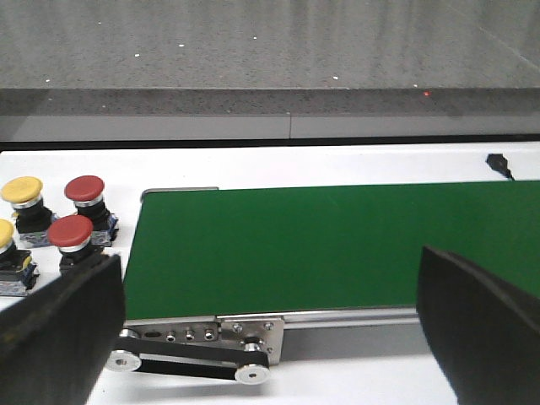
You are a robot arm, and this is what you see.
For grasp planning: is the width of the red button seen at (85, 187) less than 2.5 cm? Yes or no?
no
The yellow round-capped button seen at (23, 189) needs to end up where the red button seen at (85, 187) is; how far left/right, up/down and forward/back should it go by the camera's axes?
right by 5.9 cm, up by 0.2 cm, forward by 0.4 cm
